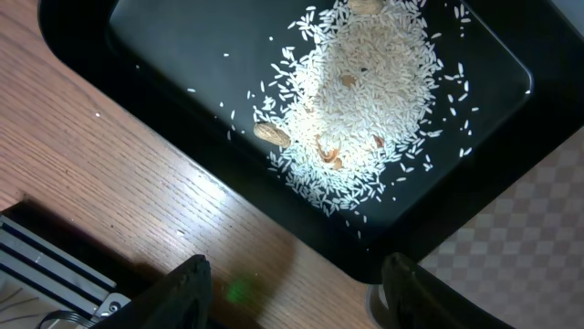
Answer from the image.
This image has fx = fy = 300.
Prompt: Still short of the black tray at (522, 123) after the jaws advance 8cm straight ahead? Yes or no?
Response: Yes.

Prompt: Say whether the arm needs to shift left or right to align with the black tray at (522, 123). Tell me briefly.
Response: The lateral correction needed for the black tray at (522, 123) is to the right.

